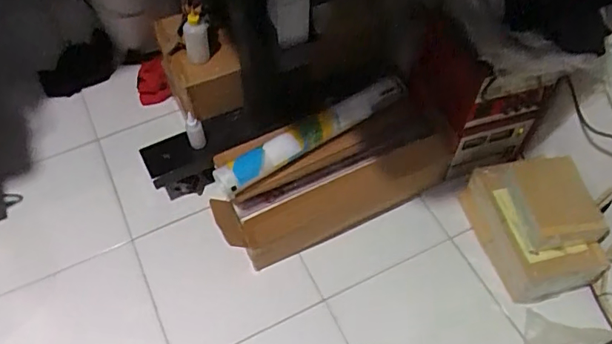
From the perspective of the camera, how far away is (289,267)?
1.30 m

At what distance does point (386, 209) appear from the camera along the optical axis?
1384 millimetres

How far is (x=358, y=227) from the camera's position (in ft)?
4.50

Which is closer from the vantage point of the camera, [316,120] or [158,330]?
[158,330]

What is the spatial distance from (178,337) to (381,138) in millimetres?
726

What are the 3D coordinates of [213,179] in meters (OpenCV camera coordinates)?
(-0.240, 0.020, 1.289)

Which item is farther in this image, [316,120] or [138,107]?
[138,107]

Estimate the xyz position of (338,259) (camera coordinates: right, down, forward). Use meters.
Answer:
(0.087, 0.232, 1.321)

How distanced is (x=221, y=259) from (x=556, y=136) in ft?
3.12

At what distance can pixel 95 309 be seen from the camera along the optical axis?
1.23 meters

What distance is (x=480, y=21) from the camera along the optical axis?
111.5 cm

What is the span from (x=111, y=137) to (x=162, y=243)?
0.38 metres

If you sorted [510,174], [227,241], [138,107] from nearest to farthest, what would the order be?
[227,241]
[510,174]
[138,107]

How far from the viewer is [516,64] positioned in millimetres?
1103

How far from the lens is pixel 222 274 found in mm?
1195

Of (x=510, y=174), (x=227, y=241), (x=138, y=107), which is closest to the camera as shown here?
(x=227, y=241)

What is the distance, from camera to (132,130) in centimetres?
143.6

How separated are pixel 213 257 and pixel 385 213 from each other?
49.7cm

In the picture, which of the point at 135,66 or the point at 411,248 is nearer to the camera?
the point at 411,248

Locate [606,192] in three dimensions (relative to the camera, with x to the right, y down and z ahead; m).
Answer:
(0.711, 0.048, 1.184)

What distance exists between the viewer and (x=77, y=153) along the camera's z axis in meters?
1.40

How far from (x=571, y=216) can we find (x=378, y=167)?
48.6 cm

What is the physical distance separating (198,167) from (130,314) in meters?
0.39
